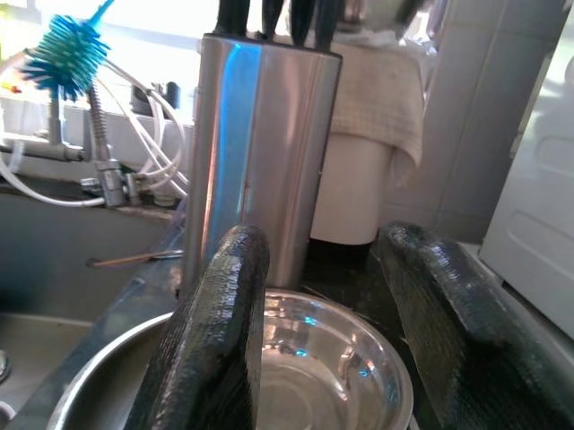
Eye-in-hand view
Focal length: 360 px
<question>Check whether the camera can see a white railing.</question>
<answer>no</answer>
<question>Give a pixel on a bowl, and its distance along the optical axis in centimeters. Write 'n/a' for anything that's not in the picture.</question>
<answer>(323, 367), 25.5cm</answer>
